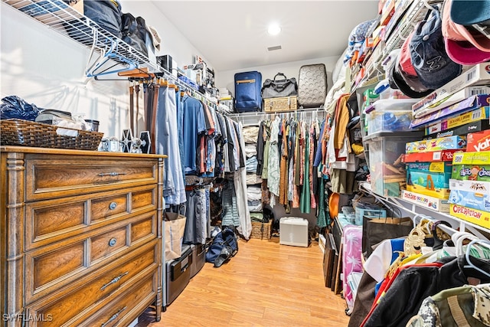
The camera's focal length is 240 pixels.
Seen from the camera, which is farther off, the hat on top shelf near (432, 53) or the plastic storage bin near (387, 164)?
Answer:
It's the plastic storage bin.
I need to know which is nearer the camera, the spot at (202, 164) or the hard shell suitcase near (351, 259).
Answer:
The hard shell suitcase near (351, 259) is nearer.
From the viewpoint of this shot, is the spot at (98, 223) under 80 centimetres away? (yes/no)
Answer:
No.
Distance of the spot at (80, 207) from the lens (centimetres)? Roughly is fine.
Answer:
Approximately 112 centimetres.
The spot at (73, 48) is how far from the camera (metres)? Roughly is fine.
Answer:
Roughly 1.55 metres.
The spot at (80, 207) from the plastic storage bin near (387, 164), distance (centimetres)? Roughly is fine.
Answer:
146 centimetres
